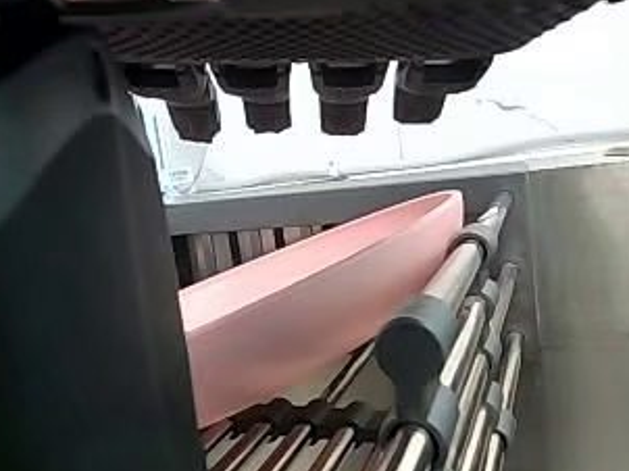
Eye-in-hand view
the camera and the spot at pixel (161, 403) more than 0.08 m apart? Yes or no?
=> No.
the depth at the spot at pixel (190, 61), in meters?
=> Close to 0.072 m.
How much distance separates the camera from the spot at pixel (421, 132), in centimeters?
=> Its depth is about 41.8 cm.
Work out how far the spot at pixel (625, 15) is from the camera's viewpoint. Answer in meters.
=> It's roughly 0.365 m from the lens.
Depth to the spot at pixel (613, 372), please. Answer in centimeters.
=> The spot at pixel (613, 372) sits about 25.5 cm away.
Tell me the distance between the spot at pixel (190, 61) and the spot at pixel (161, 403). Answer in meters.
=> I'd say 0.038 m.
